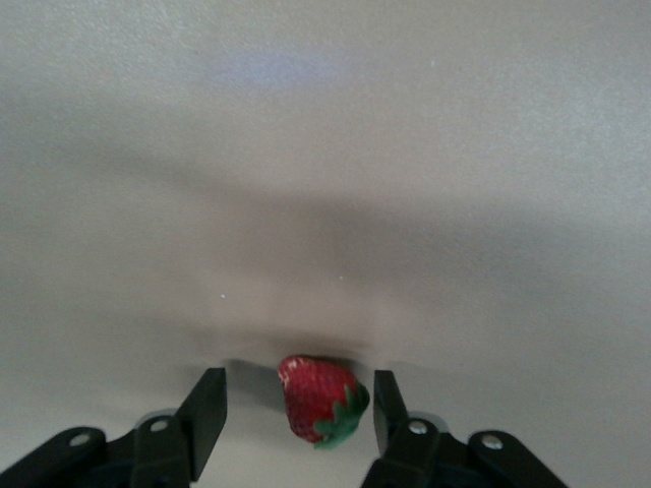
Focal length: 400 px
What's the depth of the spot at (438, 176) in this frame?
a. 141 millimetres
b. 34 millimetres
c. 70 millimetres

a

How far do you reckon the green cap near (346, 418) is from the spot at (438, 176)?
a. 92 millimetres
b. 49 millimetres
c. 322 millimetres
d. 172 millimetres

a

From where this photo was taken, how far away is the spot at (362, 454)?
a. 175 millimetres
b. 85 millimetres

a

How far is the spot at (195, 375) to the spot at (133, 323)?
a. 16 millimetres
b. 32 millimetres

b

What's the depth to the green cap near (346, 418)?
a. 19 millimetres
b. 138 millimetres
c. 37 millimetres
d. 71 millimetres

b

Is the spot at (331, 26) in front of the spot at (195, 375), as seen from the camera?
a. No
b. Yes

b

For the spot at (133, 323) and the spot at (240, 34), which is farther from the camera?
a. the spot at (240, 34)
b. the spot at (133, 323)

b

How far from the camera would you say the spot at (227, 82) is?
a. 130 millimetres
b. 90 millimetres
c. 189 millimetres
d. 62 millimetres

a

